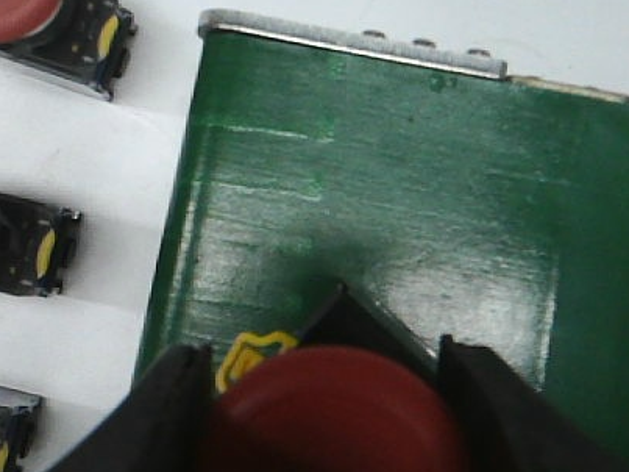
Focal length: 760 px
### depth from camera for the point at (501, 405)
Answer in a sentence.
From the lens, the point at (501, 405) is about 10.0 centimetres away.

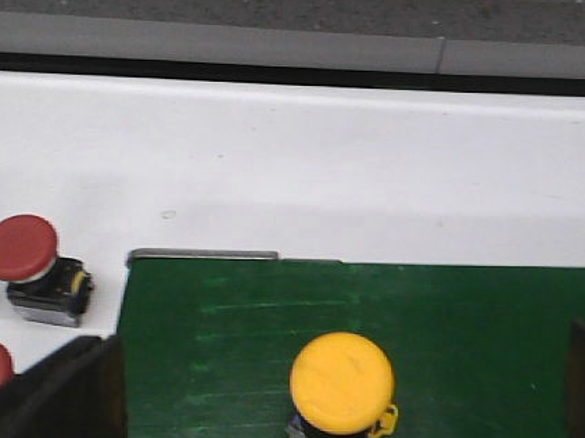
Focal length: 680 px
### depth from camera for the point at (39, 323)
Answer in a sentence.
From the lens, the point at (39, 323) is about 41.4 centimetres away.

